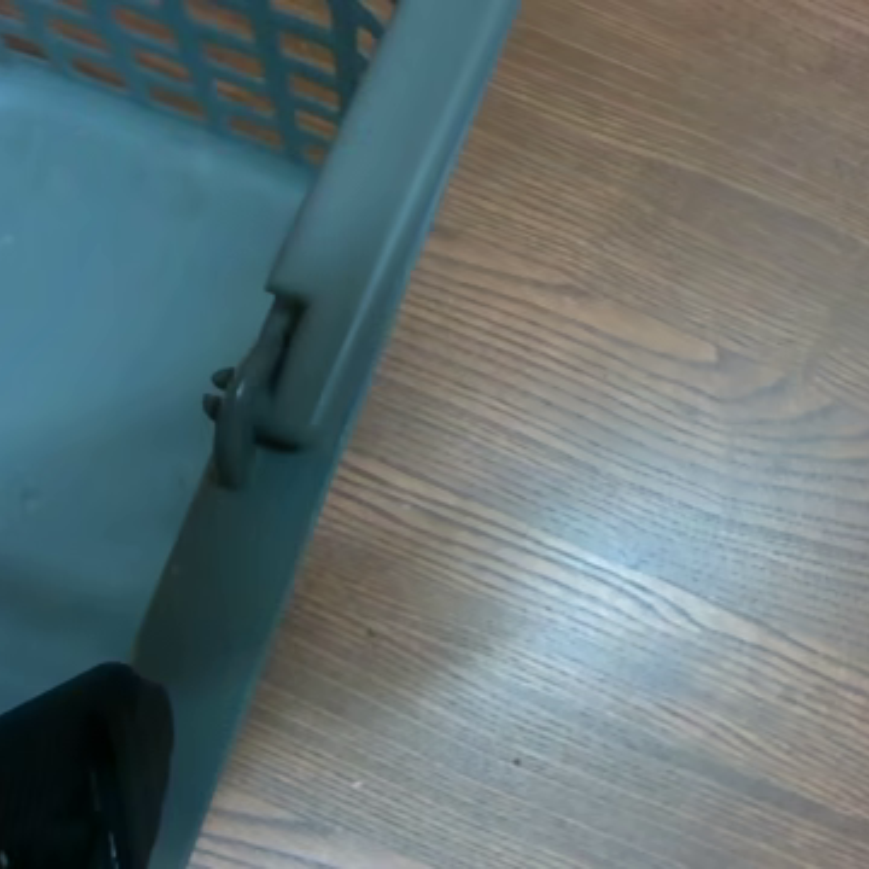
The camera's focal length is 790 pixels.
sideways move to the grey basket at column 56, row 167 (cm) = left: 23.0
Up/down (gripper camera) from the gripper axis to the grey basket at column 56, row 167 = up
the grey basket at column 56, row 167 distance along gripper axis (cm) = 32.6
